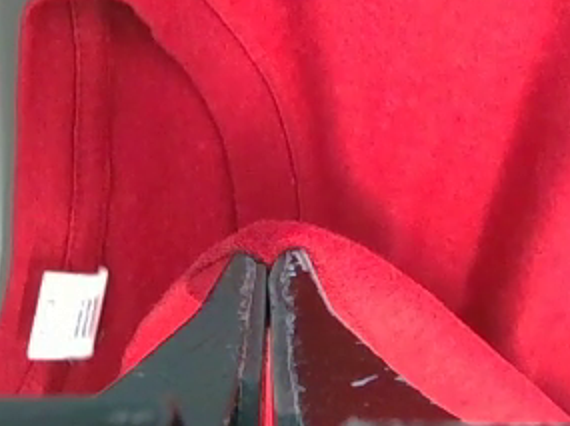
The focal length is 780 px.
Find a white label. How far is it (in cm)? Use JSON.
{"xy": [67, 313], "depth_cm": 22.4}
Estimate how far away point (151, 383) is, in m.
0.084
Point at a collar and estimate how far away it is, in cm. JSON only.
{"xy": [155, 67], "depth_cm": 22.2}
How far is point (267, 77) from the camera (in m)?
0.231
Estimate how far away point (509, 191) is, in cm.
25.6
